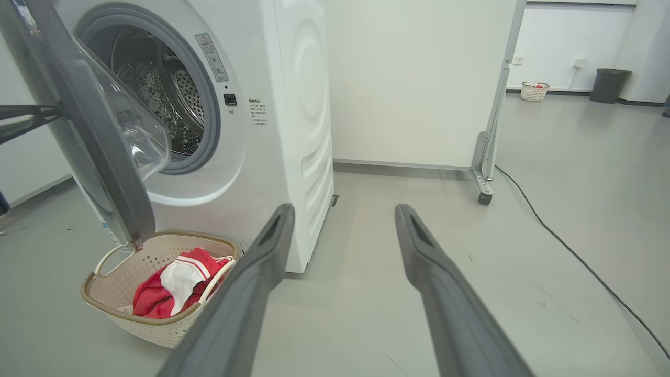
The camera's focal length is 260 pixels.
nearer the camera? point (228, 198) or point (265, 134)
point (265, 134)
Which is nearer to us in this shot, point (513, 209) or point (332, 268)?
point (332, 268)
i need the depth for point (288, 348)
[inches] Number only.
20.3
